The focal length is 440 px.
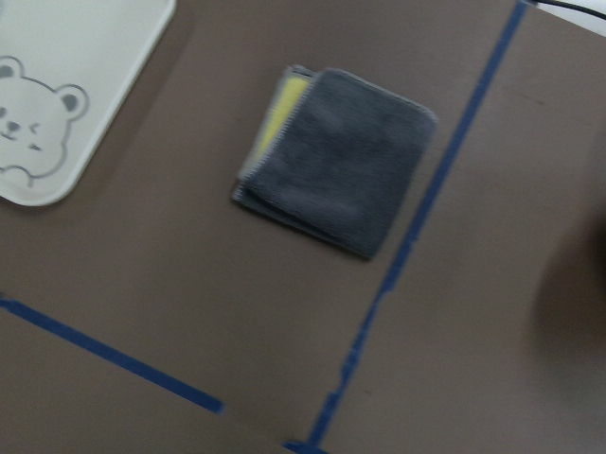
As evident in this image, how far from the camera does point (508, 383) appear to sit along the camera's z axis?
1.082 ft

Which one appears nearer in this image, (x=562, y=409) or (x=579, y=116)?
(x=562, y=409)

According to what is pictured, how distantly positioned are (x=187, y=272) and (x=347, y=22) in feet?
0.817

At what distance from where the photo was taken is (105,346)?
0.333 metres

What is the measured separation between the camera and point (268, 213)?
342mm

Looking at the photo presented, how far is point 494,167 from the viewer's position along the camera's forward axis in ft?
1.167

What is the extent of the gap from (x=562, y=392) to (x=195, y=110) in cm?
36.2

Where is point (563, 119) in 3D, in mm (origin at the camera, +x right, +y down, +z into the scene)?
(216, -88, 363)

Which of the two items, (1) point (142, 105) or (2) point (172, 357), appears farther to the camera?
(1) point (142, 105)

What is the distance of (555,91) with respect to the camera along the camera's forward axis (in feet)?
1.202

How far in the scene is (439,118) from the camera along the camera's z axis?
0.361 metres

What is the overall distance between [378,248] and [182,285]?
0.155m

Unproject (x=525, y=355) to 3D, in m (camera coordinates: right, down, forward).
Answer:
(0.168, 0.099, 0.333)

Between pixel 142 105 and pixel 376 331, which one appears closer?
pixel 376 331

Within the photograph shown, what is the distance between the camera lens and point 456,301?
1.111 ft

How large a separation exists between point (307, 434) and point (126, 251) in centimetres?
19.6

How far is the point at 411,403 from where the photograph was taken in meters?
0.327

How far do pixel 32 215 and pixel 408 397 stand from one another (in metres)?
0.324

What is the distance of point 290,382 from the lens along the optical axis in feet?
1.080

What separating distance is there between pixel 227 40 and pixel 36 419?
1.095 ft

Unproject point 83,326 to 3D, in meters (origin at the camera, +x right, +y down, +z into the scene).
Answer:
(-0.169, 0.078, 0.335)
